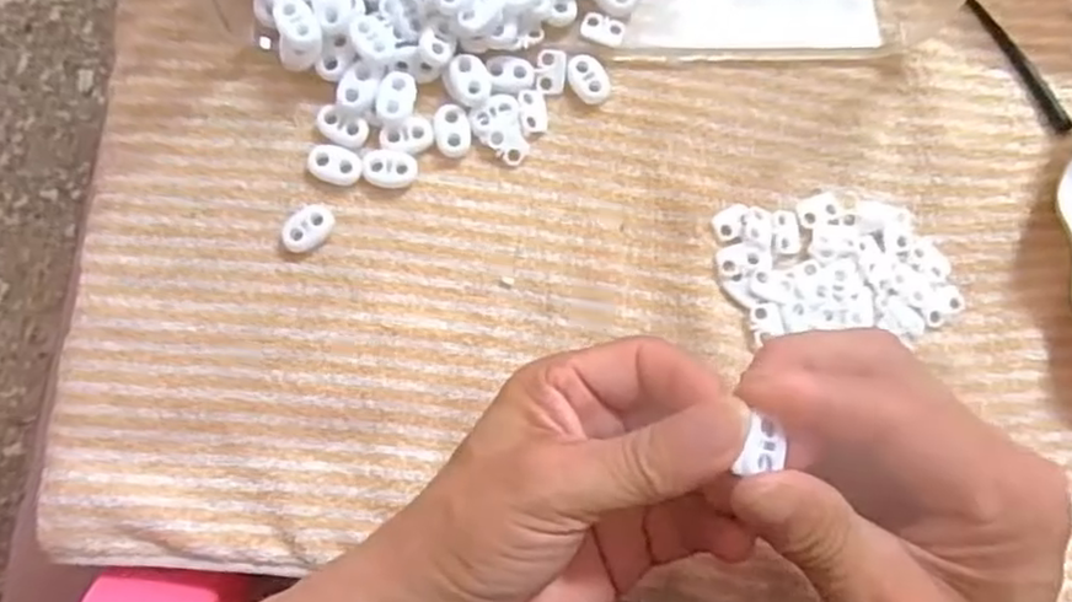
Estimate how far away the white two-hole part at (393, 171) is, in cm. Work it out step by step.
Endpoints: (361, 168), (418, 168)
Actual size ≈ 2.4 cm
Size in the image = 418 − 361 = 57 px
Focal length ≈ 800 px
Depth = focal length × actual size ÷ size in the image = 800 × 2.4 ÷ 57 = 33.7 cm
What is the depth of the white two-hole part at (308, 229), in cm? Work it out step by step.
Endpoints: (281, 229), (333, 229)
Actual size ≈ 2.2 cm
Size in the image = 333 − 281 = 52 px
Depth = focal length × actual size ÷ size in the image = 800 × 2.2 ÷ 52 = 33.8 cm
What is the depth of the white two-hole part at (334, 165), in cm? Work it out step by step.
Endpoints: (306, 165), (362, 165)
Actual size ≈ 2.3 cm
Size in the image = 362 − 306 = 56 px
Depth = focal length × actual size ÷ size in the image = 800 × 2.3 ÷ 56 = 32.9 cm
